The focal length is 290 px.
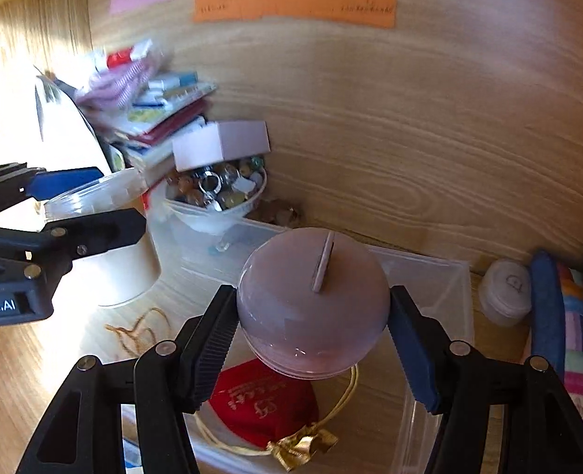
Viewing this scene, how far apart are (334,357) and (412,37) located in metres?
0.20

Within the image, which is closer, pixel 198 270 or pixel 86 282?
pixel 86 282

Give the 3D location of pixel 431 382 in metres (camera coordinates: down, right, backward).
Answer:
(0.040, 0.037, -0.064)

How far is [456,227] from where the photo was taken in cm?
23.4

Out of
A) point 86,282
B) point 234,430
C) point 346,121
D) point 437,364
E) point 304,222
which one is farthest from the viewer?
point 304,222

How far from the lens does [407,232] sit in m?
0.26

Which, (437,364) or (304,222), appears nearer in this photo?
(437,364)

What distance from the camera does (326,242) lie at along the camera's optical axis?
10.6 cm

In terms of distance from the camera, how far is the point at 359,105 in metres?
0.21

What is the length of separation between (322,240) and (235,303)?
4.1 centimetres

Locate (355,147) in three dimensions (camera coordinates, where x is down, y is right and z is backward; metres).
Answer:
(-0.077, 0.054, -0.235)

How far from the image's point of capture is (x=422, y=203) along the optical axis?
237 mm

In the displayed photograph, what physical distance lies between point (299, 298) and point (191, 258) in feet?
0.65

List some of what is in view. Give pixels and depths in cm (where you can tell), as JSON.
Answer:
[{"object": "pink dome-shaped case", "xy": [310, 307], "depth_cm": 9.1}, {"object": "small white round pot", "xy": [504, 291], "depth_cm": 20.2}, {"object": "red pouch", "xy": [264, 405], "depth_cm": 15.7}, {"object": "clear plastic bin", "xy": [427, 284]}, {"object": "small white box", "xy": [222, 144], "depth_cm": 21.8}, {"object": "blue striped pouch", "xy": [566, 331]}]

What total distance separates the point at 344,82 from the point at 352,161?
7.1 centimetres

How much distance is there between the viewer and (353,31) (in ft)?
0.56

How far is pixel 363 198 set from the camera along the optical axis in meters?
0.26

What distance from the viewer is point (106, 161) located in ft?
0.73
